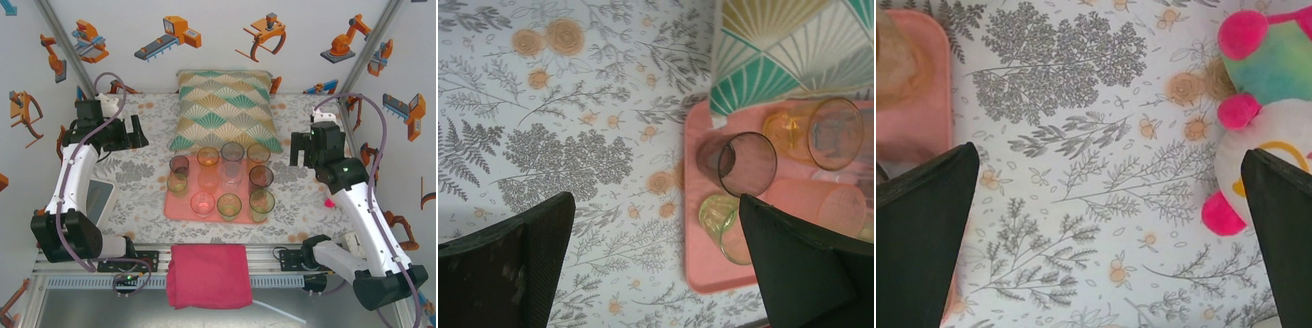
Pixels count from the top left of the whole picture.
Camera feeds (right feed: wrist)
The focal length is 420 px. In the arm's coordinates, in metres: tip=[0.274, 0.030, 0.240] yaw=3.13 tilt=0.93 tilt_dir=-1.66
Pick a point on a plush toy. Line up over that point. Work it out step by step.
Plush toy: pixel (1295, 114)
Spot straight below the gripper: (1086, 139)
Offset right in the image ≈ 0.158 m
Offset up in the image ≈ 0.021 m
Image right, in the arm's axes = (cos(yaw), sin(yaw)) = (cos(3.13), sin(3.13)) = (-1.000, 0.012)
Image up, in the arm's axes = (-sin(yaw), cos(yaw)) = (-0.012, -1.000)
Move = offset right × image right + offset up × image up = 0.158 × (-1.000, 0.012) + 0.021 × (-0.012, -1.000) = (-0.158, -0.019) m
Target = tip + move = (0.274, 0.030) + (-0.158, -0.019) = (0.116, 0.011) m
Length of the move = √((-0.158)² + (-0.019)²) = 0.159 m
Lined up before moving (within 0.02 m)? 0.159 ≥ 0.02, so no
